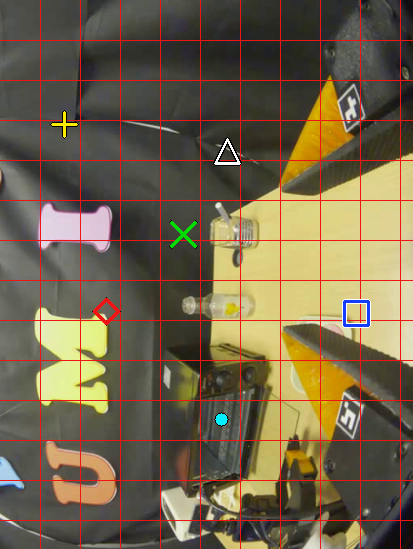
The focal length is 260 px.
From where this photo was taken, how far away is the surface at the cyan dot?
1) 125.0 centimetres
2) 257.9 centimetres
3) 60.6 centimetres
3

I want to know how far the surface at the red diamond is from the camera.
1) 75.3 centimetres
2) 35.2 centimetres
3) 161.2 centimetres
1

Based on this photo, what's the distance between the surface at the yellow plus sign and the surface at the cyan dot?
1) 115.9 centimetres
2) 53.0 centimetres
1

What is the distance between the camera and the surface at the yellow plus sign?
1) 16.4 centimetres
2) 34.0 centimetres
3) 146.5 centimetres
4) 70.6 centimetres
4

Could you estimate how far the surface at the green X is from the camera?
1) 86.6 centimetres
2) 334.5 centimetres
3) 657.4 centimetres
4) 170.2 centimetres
1

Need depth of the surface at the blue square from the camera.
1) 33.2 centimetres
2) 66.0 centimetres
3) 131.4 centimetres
1

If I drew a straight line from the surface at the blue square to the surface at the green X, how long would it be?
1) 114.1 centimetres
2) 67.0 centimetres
2

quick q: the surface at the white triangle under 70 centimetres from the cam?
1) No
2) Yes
1

